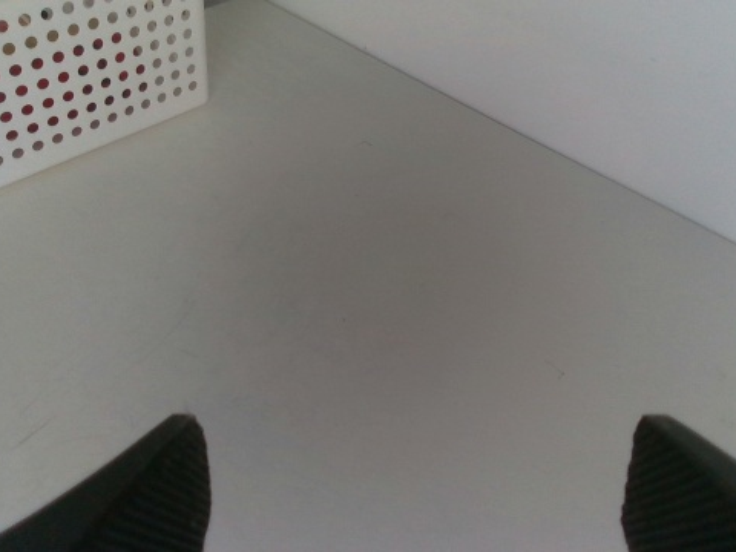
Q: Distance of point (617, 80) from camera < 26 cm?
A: nope
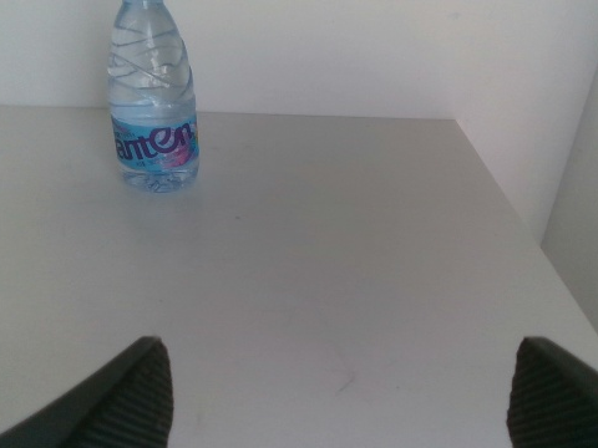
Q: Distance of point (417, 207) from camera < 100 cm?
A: yep
